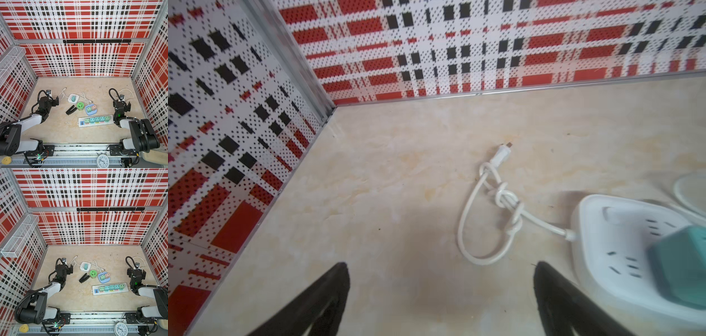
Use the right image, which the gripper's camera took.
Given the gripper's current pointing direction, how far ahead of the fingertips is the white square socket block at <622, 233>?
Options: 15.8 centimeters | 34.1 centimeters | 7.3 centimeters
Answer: 7.3 centimeters
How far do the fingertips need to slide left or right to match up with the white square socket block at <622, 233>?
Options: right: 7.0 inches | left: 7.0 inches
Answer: right: 7.0 inches
